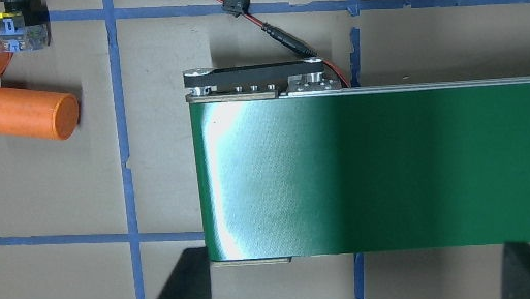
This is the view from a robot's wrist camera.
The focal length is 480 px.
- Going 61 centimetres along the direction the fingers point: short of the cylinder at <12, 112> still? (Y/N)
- N.
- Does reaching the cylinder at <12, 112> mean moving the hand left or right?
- For the cylinder at <12, 112>, it's left.
